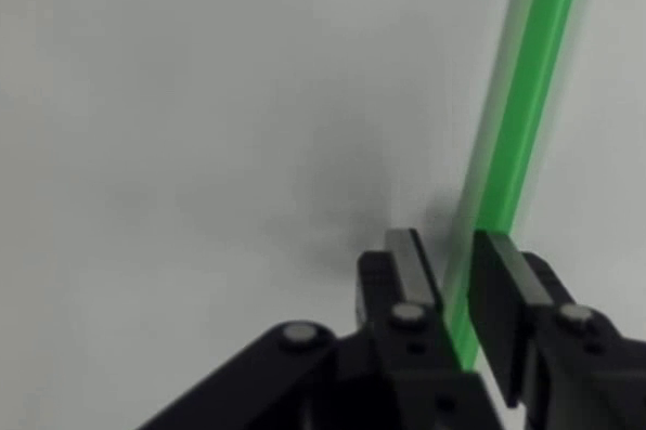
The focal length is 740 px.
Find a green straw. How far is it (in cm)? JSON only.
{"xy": [546, 18], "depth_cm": 15.9}
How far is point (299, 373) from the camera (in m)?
0.11
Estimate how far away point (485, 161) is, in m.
0.17
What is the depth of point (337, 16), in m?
0.16
